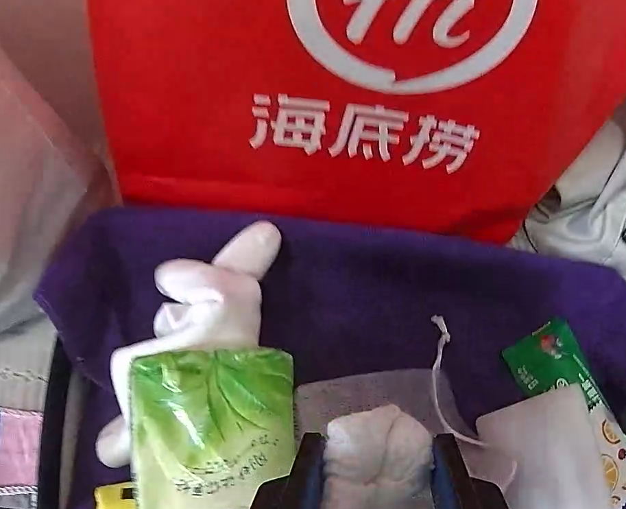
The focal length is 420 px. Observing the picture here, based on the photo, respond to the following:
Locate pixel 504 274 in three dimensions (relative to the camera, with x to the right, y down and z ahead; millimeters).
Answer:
(110, 9, 227)

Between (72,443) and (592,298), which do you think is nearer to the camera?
(72,443)

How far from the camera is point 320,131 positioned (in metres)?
0.17

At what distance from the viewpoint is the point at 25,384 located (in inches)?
6.60

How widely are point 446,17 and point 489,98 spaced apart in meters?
0.04

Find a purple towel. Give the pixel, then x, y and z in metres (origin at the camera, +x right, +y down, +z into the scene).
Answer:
[384, 282], at (0.038, 0.015, 0.224)

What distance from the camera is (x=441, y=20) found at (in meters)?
0.13

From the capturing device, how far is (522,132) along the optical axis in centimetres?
17.0

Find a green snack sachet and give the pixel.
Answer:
(555, 371)

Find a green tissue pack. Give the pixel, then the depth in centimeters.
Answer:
[212,440], 11.3 centimeters

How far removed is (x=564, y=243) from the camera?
257 mm

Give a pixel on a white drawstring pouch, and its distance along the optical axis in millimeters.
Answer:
[377, 392], 188 millimeters

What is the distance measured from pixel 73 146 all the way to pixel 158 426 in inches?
5.81

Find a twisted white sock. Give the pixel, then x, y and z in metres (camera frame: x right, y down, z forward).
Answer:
[219, 289], at (-0.034, 0.012, 0.152)

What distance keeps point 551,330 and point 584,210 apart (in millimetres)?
87

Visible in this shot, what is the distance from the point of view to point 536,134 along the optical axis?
0.17 meters

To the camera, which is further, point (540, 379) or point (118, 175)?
point (540, 379)

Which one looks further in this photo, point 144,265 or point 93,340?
point 144,265

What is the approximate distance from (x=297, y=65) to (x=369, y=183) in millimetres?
70

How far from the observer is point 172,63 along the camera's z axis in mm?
141

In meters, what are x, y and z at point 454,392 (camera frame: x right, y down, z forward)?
(0.072, 0.070, 0.200)

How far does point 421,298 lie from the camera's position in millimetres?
228
